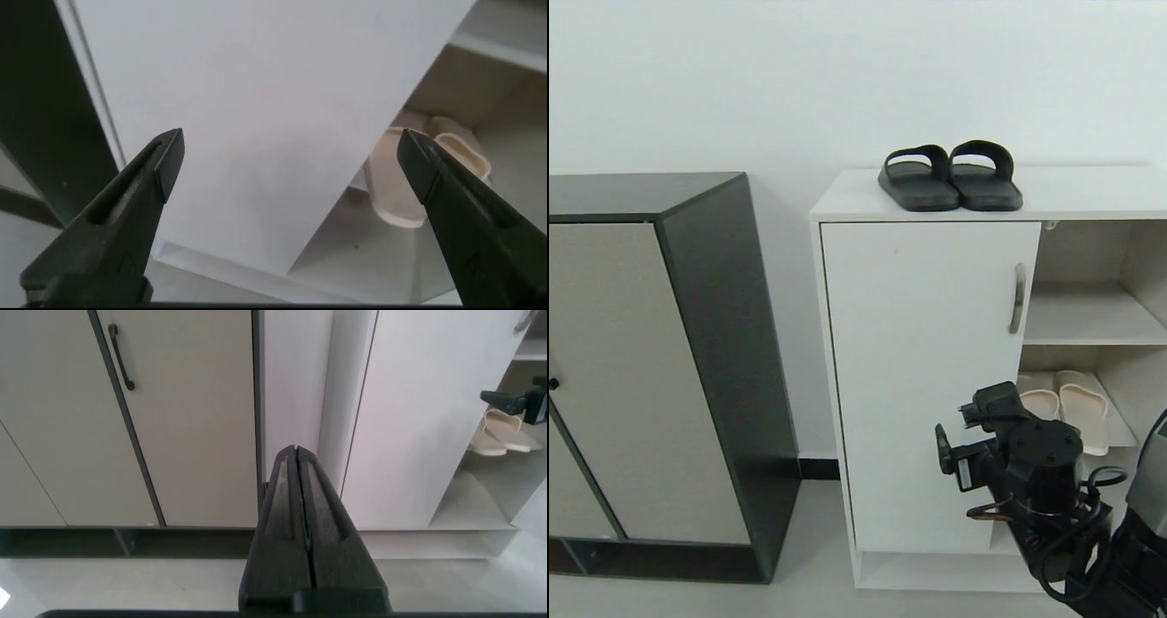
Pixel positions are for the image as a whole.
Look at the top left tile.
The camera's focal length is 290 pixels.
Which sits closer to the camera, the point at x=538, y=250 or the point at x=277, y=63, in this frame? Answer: point at x=538, y=250
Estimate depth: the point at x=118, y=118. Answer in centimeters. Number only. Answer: 20.7
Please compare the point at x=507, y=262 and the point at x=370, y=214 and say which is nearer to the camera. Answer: point at x=507, y=262
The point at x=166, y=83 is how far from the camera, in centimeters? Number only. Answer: 17.5
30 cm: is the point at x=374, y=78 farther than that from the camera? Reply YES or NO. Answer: NO
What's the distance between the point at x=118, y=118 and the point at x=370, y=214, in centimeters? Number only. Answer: 51.0
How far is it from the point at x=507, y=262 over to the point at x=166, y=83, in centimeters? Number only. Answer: 17.4
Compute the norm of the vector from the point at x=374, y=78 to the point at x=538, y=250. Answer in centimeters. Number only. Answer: 10.4
